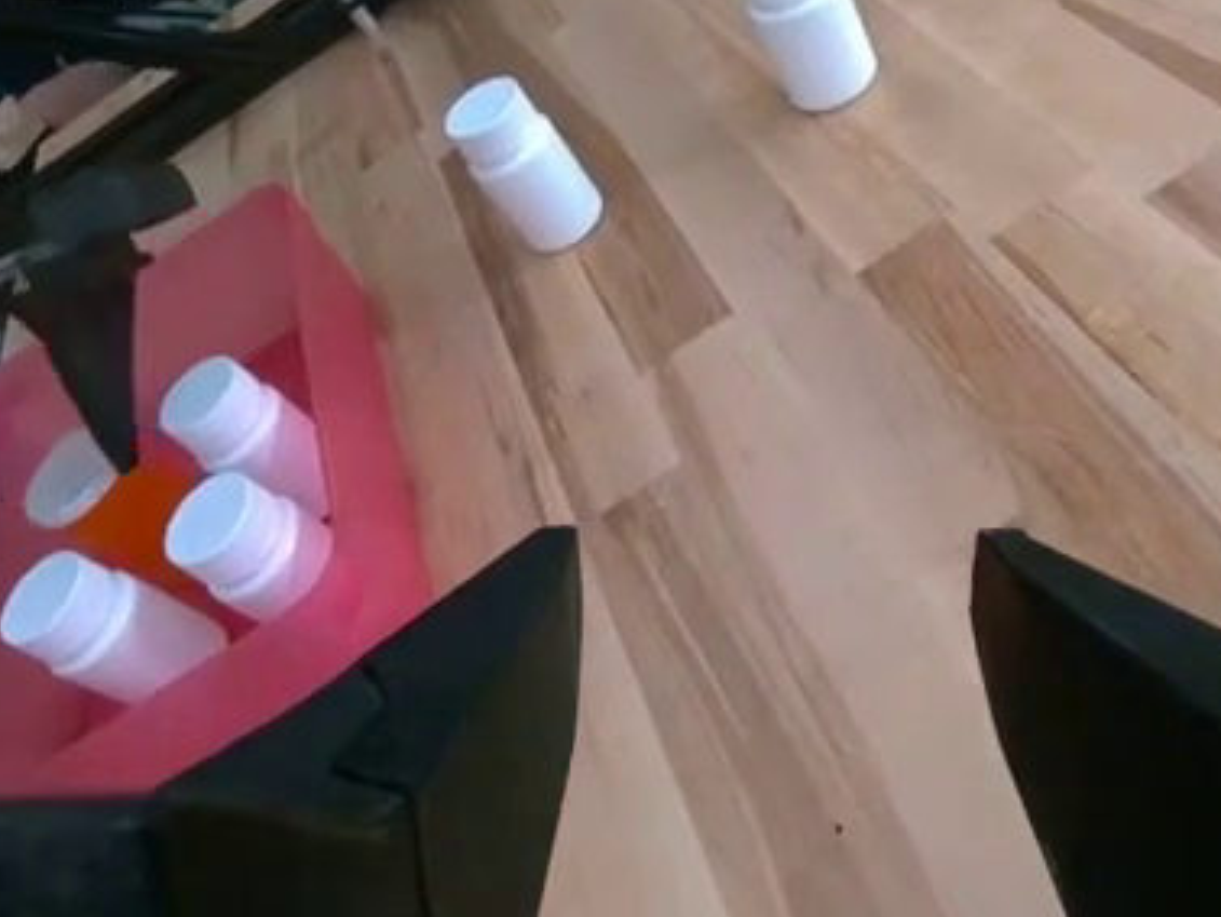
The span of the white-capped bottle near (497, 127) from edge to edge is 4.0 cm.
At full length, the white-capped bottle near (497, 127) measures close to 7.6 cm.
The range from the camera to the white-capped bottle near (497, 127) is 42.6 cm.
